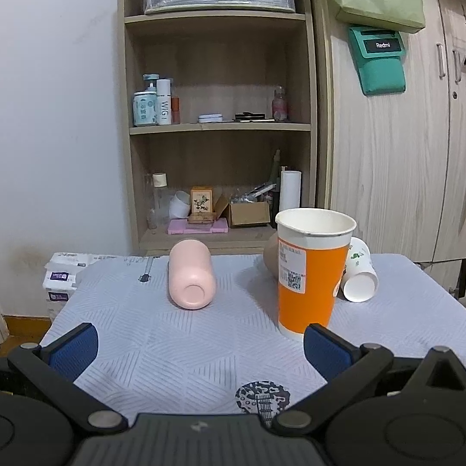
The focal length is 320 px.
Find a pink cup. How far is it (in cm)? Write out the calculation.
Location: (191, 280)
Endpoints: (168, 274), (213, 274)
Apparent size = 213 - 168 = 45 px
Real size ≈ 5.8 cm
Depth = focal length * real size / apparent size = 320 * 5.8 / 45 = 41.2 cm
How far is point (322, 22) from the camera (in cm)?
58.9
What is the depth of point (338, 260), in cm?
29.5
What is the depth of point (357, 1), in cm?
47.6
